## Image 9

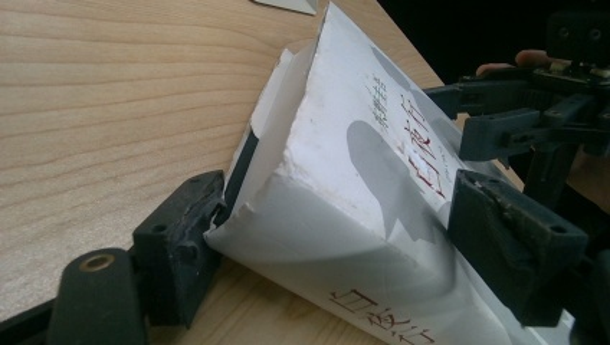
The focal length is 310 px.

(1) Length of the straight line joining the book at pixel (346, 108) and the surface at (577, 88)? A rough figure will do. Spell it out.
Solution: Eighteen centimetres
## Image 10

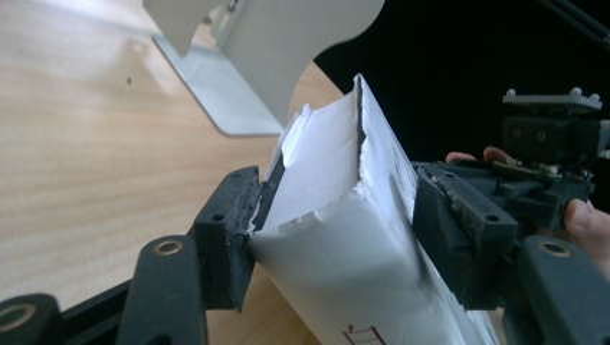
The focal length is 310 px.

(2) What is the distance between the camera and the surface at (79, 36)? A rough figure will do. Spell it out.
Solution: Twenty-three centimetres
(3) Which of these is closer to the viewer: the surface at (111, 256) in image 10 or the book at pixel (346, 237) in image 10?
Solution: The book at pixel (346, 237) in image 10
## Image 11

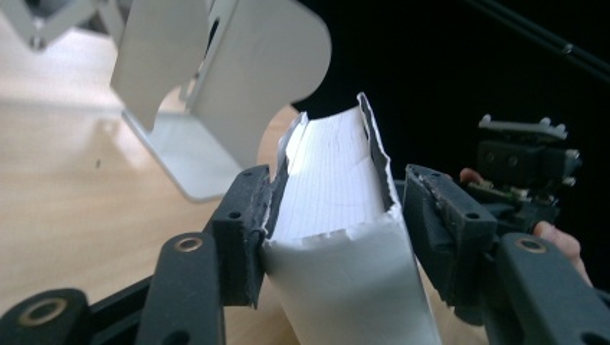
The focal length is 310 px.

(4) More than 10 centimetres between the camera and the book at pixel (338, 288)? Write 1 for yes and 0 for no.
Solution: 0
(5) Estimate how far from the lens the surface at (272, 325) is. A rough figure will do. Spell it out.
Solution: Twenty-two centimetres
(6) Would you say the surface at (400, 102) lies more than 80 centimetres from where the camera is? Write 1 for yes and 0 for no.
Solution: 1
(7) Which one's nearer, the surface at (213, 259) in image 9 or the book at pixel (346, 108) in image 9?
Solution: The surface at (213, 259) in image 9
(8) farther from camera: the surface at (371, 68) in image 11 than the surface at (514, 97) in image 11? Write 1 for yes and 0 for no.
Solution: 1
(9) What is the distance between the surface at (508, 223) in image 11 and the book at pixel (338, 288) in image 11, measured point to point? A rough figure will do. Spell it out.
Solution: Eighteen centimetres
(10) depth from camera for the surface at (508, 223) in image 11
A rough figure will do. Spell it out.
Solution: Twenty centimetres
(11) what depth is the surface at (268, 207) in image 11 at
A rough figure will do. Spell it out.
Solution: Nine centimetres
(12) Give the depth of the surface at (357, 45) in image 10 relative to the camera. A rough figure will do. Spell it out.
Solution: One hundred twenty-two centimetres
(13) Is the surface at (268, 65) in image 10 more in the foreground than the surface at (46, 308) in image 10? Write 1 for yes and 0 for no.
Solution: 0
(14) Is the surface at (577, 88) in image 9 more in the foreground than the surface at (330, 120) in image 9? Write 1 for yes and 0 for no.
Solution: 0
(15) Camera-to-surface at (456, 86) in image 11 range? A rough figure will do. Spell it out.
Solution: One hundred six centimetres
